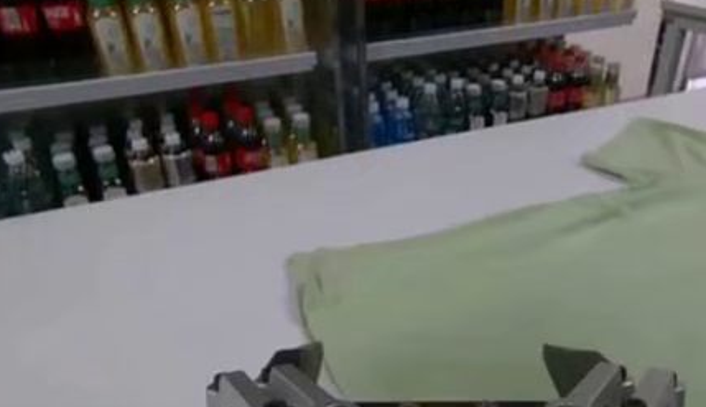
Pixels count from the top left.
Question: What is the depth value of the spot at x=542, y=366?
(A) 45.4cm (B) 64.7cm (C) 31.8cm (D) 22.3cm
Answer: C

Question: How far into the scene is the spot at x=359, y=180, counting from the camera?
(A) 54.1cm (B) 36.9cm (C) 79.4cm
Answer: A

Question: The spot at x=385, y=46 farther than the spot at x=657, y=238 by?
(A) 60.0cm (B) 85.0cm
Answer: B

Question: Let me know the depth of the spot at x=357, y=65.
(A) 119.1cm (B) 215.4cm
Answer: A

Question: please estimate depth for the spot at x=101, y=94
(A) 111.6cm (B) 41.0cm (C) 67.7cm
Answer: A

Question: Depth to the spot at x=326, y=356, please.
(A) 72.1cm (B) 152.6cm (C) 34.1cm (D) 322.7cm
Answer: C

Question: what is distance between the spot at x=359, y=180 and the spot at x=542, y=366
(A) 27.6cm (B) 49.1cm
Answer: A

